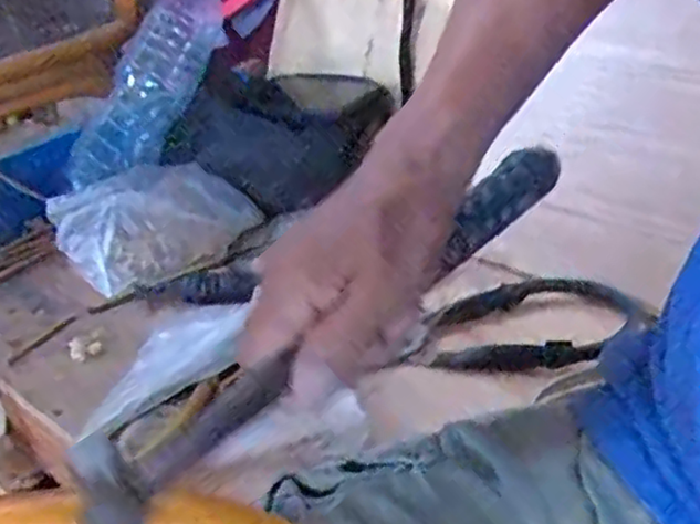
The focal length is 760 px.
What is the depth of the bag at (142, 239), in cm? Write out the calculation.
Edge pixels: (66, 257), (241, 192)
True span ≈ 16.7 cm
Span in pixels = √((241 - 66)² + (257 - 192)²) = 187 px
Distance from the camera = focal length · true span / span in pixels = 760 · 16.7 / 187 = 67.9 cm
